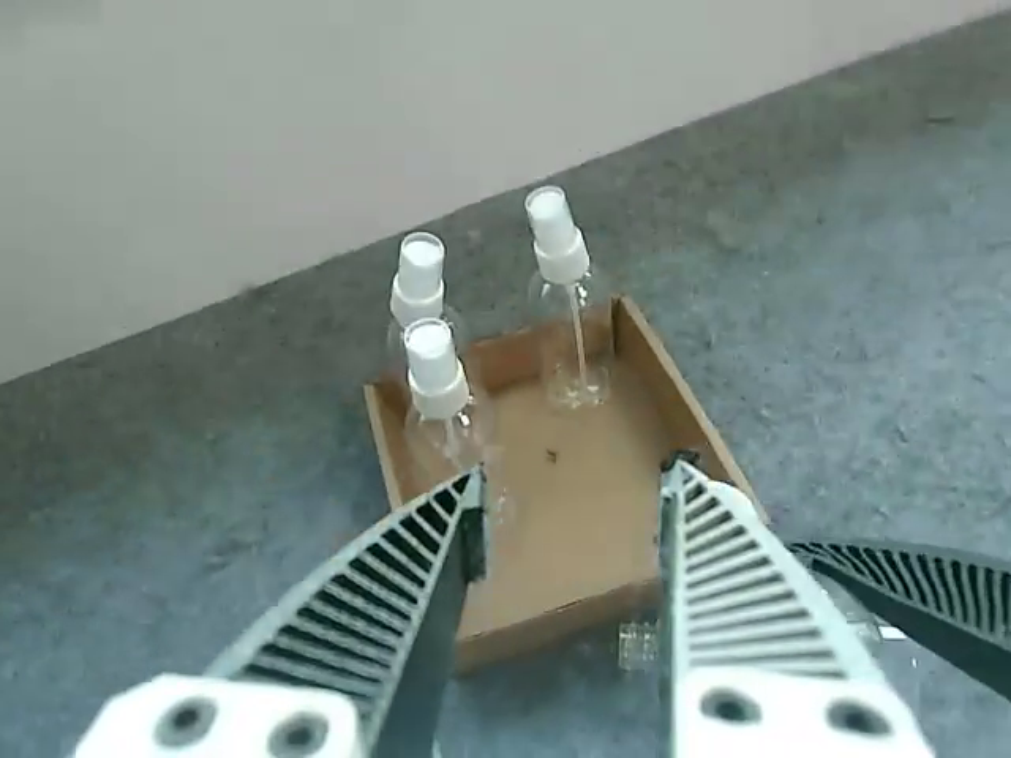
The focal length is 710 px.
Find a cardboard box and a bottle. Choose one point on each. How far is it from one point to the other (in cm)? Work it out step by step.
Cardboard box: at (574, 556), depth ≈ 34.7 cm
Bottle: at (571, 292), depth ≈ 33.0 cm
Gap across the image ≈ 12.6 cm
Depth gap = 34.7 - 33.0 = 1.7 cm
Distance = √(gap across the image² + depth gap²) = √(12.6² + 1.7²) = 12.7 cm
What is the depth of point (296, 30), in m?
0.401
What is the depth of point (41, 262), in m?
0.442
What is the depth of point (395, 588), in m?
0.102
